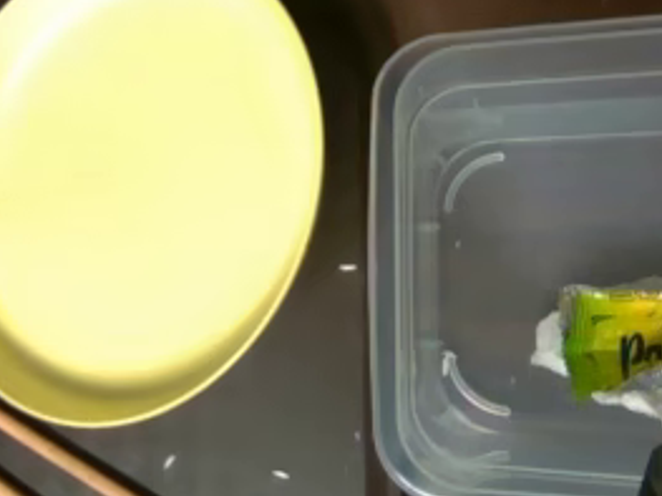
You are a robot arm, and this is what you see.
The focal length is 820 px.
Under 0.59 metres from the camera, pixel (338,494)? Yes
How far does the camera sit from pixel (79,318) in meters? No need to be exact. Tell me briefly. About 0.34 metres from the camera.
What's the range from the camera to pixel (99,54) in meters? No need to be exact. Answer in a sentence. I'd say 0.35 metres.
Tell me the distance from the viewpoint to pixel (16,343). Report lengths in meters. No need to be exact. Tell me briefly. Estimated at 0.34 metres.
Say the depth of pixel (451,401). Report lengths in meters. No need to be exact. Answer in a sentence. The depth is 0.32 metres.
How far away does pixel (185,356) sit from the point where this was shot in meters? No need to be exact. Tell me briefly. About 0.33 metres.
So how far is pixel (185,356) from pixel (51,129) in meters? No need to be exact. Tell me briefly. 0.12 metres
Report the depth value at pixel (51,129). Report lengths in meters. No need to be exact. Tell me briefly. Around 0.35 metres.
